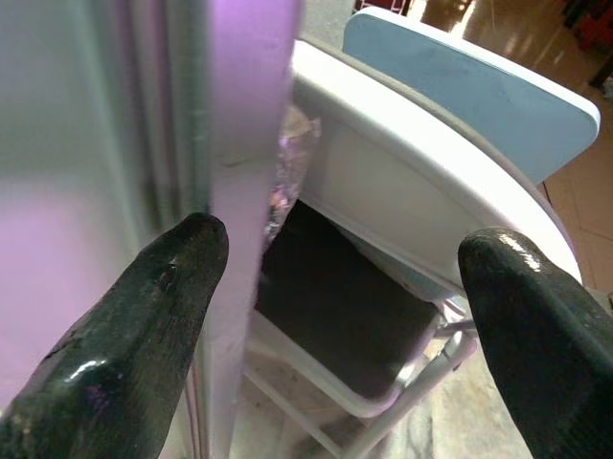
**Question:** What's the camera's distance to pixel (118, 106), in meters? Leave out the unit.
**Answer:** 0.081

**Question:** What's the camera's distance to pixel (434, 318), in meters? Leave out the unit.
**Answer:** 0.524

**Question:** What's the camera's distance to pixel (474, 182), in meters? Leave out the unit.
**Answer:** 0.175

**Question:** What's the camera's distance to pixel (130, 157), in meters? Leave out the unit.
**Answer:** 0.091

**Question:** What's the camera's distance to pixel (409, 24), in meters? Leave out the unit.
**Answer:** 0.520

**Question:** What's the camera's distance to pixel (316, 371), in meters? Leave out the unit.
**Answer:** 0.464

